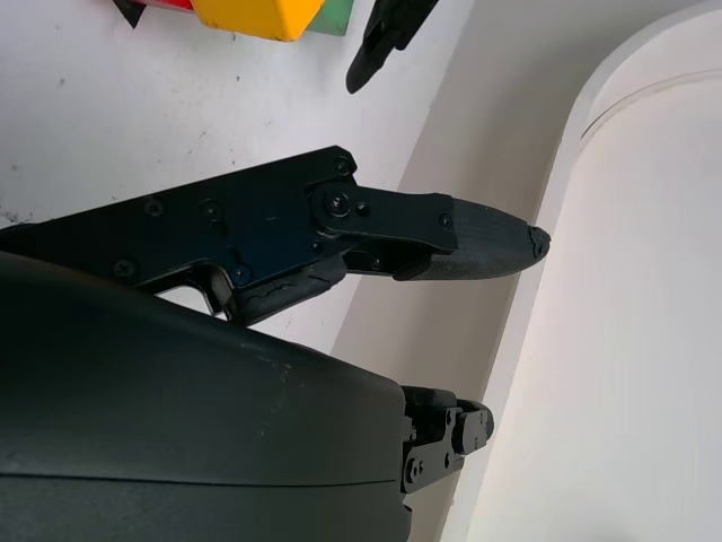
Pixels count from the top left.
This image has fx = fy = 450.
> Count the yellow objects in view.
Just one
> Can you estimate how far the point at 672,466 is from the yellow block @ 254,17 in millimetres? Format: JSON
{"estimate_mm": 734}
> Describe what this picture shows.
Black robotic fingers with visible screws and joints reach over a scuffed white surface, with part of some colourful objects at the top edge and a pale, curved-edged object on the right.
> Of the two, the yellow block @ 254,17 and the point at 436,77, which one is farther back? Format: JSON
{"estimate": "point at 436,77"}
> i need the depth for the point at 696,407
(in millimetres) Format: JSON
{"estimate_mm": 632}
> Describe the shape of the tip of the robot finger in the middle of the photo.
It tapers to a narrow, rounded end.
